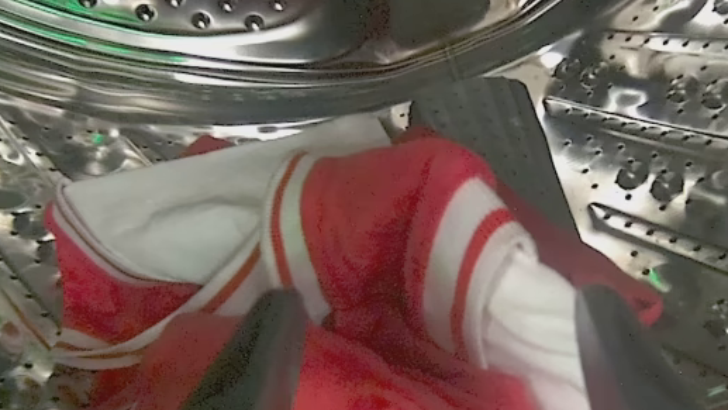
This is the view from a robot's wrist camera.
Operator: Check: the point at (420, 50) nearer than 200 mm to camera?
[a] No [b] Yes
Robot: a
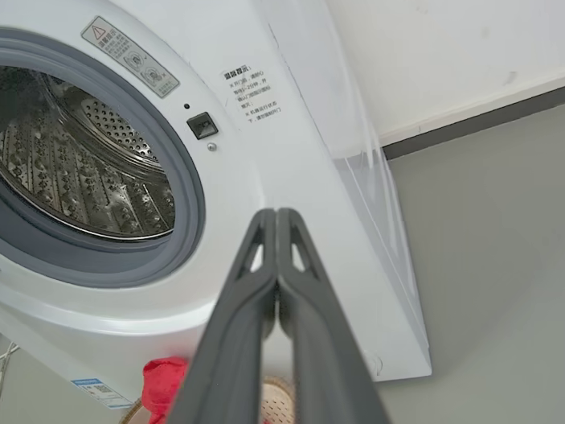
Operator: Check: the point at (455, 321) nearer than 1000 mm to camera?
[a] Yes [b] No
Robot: a
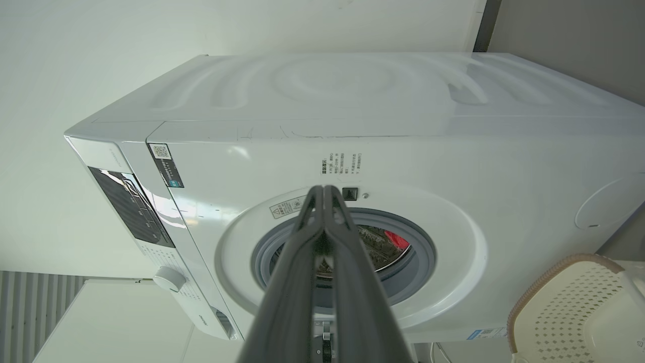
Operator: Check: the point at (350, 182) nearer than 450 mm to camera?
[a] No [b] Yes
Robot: b
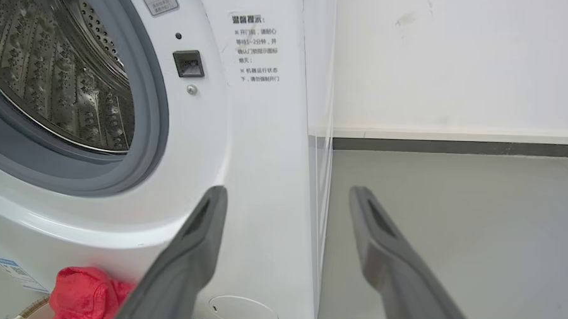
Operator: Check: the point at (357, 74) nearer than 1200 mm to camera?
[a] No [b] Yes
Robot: b
